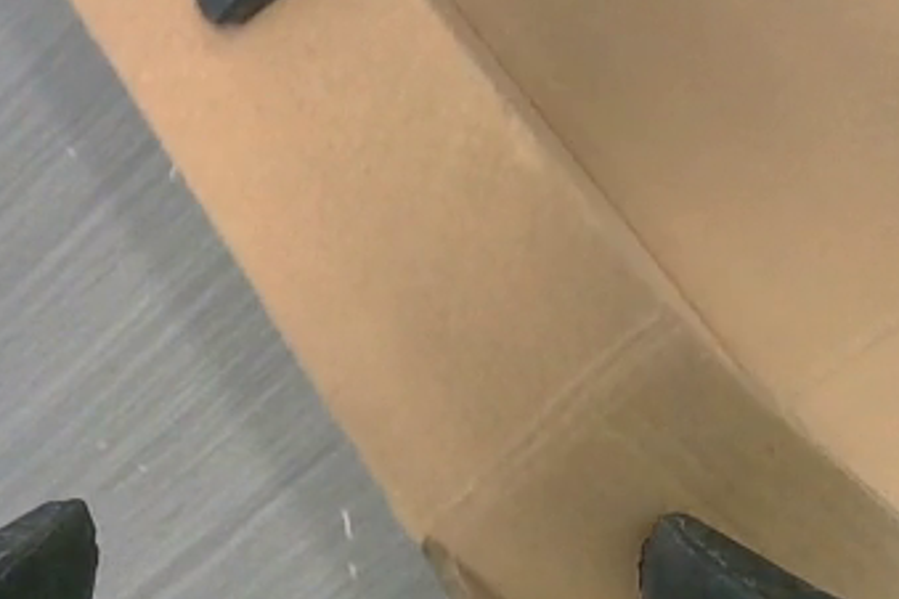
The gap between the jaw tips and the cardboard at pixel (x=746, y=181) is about 254 mm.
